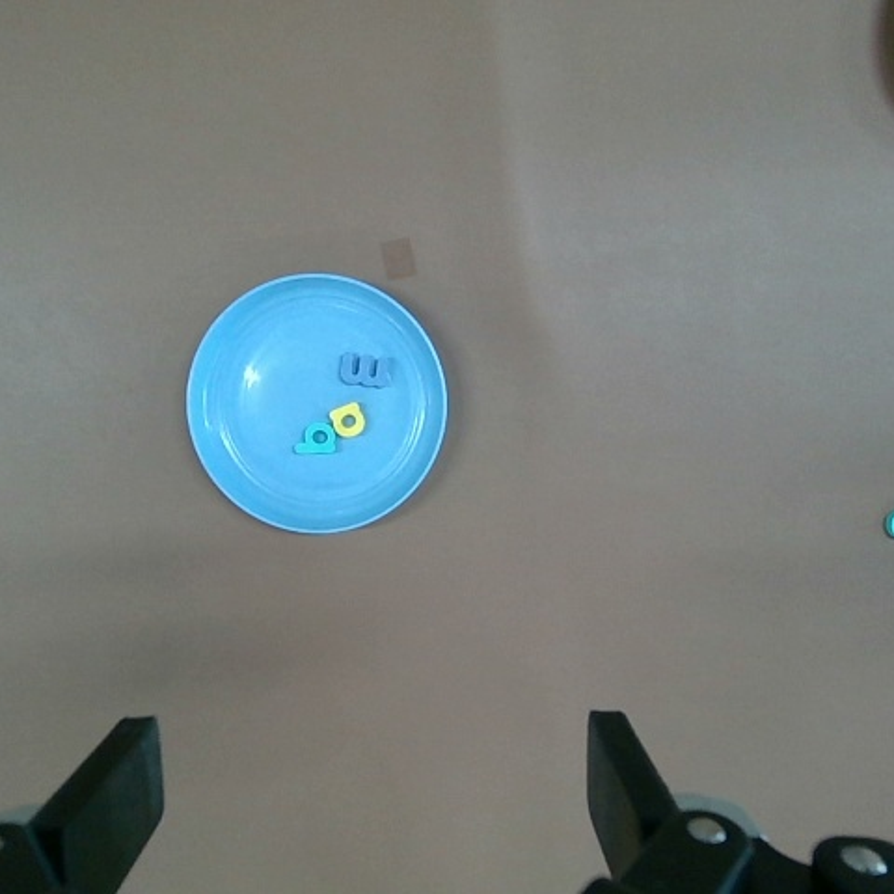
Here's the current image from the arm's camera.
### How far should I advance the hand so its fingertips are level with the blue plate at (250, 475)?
40.8 centimetres

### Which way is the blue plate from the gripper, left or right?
left

